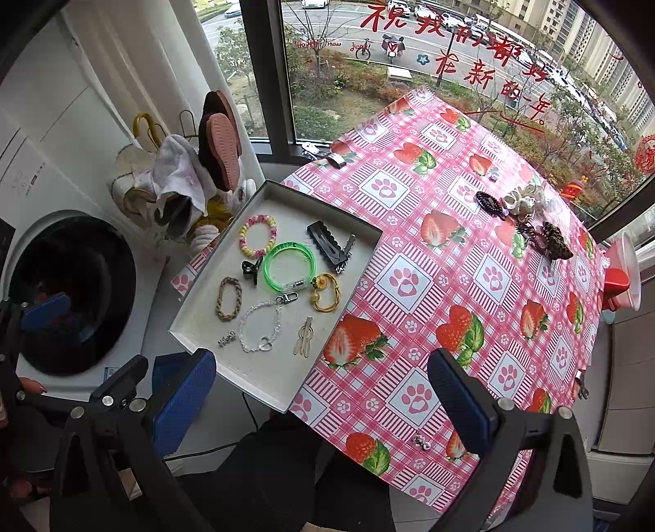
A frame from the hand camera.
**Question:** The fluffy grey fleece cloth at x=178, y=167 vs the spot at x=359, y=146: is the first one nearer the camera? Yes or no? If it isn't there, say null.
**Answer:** null

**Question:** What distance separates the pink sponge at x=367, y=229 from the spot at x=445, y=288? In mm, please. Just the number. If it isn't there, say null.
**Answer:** null

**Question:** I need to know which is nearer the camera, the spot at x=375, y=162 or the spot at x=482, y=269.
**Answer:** spot at x=482, y=269

